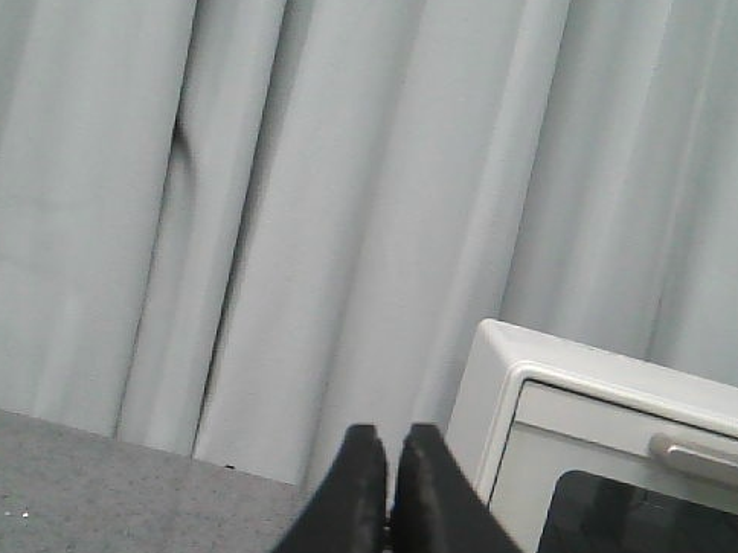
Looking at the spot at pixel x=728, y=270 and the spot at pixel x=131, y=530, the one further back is the spot at pixel x=728, y=270.
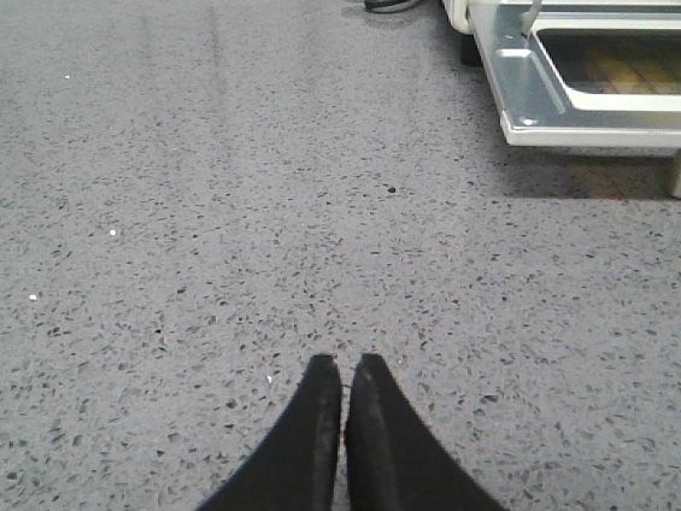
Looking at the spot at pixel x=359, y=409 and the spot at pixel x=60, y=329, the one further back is the spot at pixel x=60, y=329.
